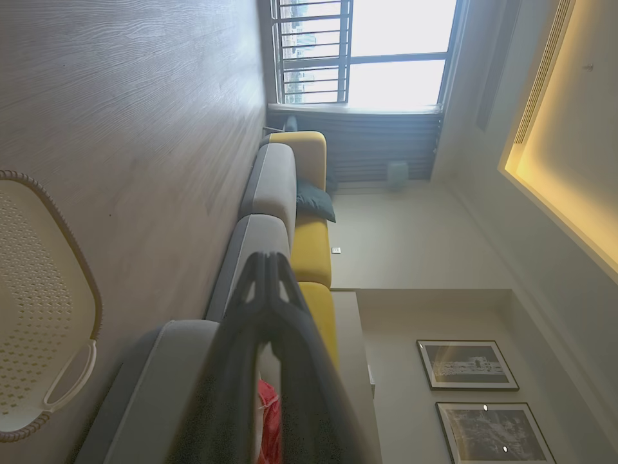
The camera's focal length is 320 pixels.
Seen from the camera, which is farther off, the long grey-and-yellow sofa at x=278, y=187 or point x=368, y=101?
point x=368, y=101
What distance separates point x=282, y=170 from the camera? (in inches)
99
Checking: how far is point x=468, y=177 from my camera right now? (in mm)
4242
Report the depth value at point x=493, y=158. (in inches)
148
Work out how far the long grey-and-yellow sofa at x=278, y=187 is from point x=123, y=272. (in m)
1.58
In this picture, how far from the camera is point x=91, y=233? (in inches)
26
